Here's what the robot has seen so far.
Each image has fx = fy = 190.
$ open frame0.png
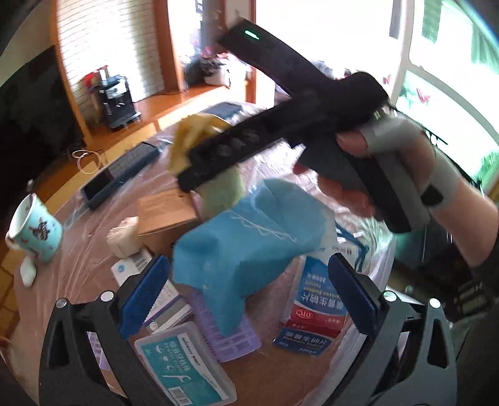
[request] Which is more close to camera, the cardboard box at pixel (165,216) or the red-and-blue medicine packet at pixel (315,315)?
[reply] The red-and-blue medicine packet.
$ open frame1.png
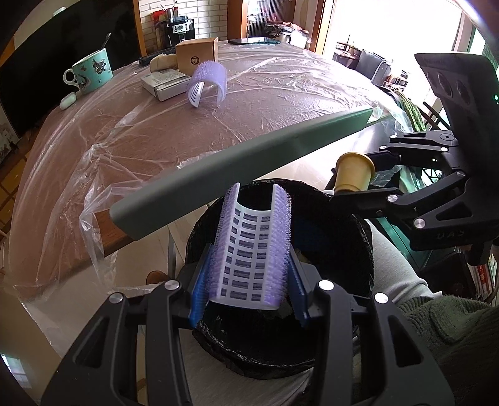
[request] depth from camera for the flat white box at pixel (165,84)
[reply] 0.19 meters.
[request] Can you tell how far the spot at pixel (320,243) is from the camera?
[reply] 0.30 meters.
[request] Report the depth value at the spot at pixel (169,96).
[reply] 0.20 meters.
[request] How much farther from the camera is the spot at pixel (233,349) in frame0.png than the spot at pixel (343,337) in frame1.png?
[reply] 0.06 meters.
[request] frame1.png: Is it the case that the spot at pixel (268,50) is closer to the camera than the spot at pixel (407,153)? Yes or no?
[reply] No.
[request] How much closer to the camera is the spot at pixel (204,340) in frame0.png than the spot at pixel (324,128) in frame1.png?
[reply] 0.04 meters.
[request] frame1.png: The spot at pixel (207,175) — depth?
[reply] 0.12 meters.
